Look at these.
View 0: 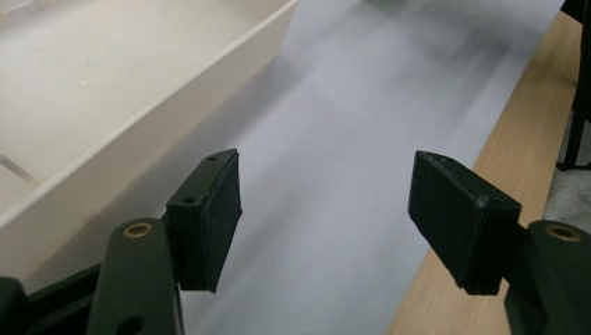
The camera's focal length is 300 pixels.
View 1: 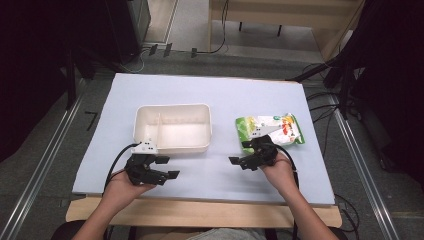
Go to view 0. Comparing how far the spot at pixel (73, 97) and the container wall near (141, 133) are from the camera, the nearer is the container wall near (141, 133).
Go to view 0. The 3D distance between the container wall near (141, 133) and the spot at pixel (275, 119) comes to 3.3 in.
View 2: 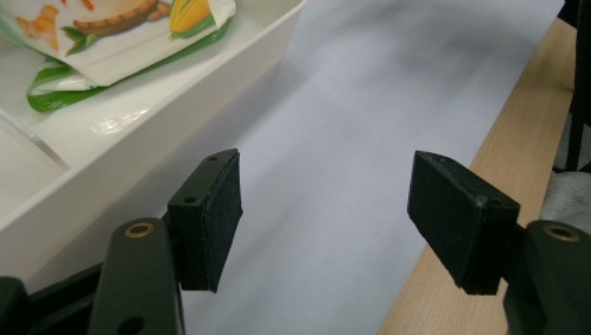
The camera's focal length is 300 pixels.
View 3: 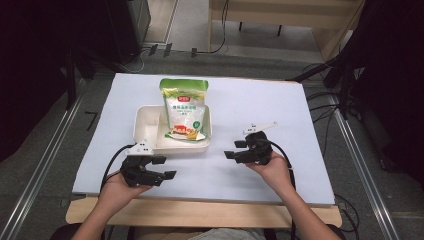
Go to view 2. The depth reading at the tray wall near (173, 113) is 5.2 in.
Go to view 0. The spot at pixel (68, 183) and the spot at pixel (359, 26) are 9.0 in apart.
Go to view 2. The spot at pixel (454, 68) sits 10.5 in from the camera.
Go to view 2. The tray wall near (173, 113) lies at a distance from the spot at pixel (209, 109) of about 1.5 in.
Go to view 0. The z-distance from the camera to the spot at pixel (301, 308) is 5.6 in.
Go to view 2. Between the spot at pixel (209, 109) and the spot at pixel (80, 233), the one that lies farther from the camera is the spot at pixel (209, 109).
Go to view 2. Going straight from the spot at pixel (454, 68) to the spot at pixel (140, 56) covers 9.9 in.
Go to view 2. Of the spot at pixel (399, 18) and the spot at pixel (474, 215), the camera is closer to the spot at pixel (474, 215).
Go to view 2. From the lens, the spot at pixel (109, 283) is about 2.2 in away.
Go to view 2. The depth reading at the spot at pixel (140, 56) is 7.3 in.
